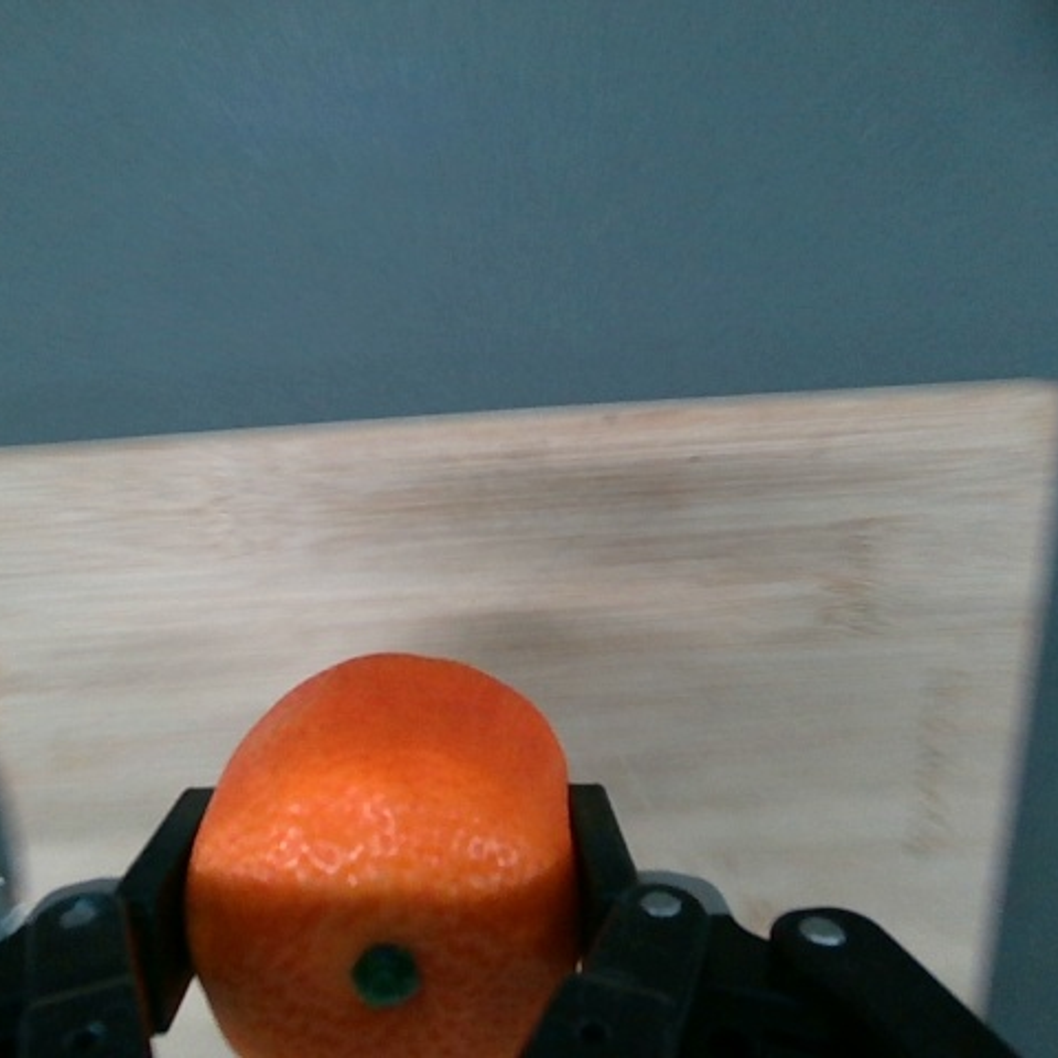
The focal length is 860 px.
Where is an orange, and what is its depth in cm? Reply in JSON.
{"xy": [382, 898], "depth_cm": 11.7}
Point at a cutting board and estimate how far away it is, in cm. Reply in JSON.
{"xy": [763, 605], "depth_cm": 25.2}
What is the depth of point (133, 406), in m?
0.250
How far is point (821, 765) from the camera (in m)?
0.269
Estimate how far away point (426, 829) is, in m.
0.120
